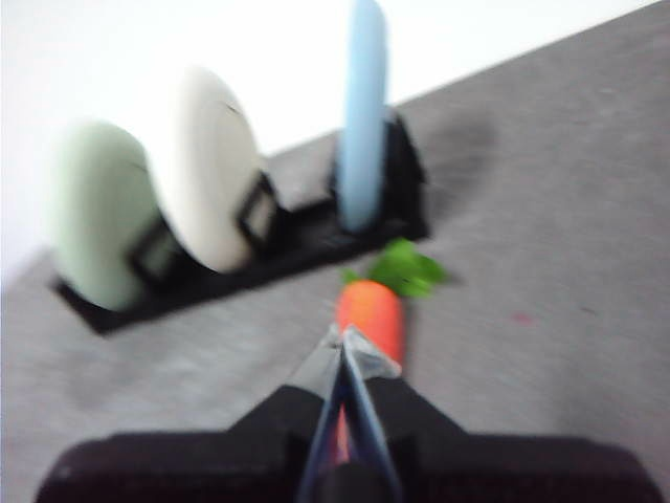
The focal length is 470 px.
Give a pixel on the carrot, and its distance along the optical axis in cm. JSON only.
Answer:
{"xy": [373, 313], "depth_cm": 31.6}

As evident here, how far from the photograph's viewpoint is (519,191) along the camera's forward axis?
1.364 feet

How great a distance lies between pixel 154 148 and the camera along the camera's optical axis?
364mm

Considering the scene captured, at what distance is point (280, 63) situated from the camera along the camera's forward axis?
0.739 m

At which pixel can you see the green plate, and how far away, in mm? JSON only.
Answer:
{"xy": [93, 210], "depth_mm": 437}

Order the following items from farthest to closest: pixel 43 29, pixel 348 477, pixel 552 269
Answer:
pixel 43 29
pixel 552 269
pixel 348 477

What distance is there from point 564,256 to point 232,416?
0.261 m

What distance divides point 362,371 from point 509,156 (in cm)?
42.2

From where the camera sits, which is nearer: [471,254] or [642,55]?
[471,254]

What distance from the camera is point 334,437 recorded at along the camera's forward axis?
109 millimetres

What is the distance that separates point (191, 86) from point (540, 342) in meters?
0.329

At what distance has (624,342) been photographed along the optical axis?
0.840 ft

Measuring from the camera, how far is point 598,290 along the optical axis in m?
0.291

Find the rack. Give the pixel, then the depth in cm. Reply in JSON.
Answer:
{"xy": [244, 270], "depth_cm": 46.5}

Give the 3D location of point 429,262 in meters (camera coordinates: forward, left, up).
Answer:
(0.353, -0.065, -0.009)

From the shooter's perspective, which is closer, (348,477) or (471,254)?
(348,477)

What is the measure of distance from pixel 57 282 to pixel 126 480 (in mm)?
537

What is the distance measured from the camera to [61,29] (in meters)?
0.735

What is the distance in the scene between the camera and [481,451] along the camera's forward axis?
56mm

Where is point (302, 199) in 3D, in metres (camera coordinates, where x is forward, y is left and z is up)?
(0.618, 0.054, 0.066)
